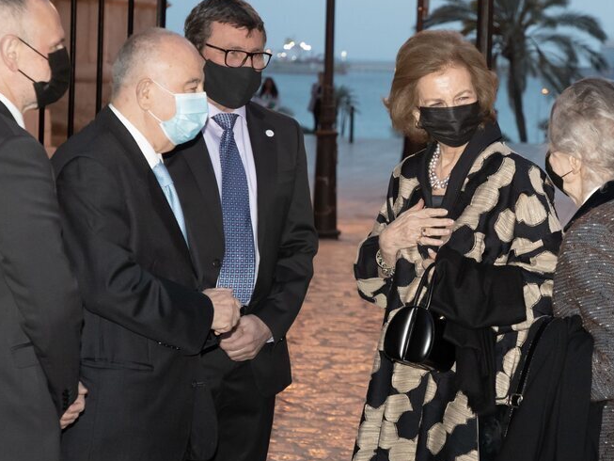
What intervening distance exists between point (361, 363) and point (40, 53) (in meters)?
5.28

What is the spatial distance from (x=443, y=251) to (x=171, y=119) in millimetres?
888

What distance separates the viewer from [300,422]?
6737 millimetres

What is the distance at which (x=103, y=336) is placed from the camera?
3413mm

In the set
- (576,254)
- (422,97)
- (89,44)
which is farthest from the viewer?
(89,44)

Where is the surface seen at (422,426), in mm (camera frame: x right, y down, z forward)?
(346, 587, 3771)

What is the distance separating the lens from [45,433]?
3.10m

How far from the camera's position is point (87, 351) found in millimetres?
3409

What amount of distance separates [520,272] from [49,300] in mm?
1421

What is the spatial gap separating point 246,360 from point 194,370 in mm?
370

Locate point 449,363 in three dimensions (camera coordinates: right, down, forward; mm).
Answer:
(411, 382, 3620)

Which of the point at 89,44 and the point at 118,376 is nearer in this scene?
the point at 118,376

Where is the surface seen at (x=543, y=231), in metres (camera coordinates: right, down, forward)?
(0.70, 0.00, 3.73)

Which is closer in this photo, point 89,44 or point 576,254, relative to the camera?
point 576,254

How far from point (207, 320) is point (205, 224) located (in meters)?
0.47

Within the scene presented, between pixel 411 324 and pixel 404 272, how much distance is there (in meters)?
0.33

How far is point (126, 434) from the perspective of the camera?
340cm

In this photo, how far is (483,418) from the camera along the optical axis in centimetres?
367

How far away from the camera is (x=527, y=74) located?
3914 cm

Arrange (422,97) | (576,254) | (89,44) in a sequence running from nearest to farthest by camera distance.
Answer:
(576,254)
(422,97)
(89,44)

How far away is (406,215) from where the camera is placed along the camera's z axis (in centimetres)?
379

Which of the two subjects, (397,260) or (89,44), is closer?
(397,260)

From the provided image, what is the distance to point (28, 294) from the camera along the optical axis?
2.97 metres
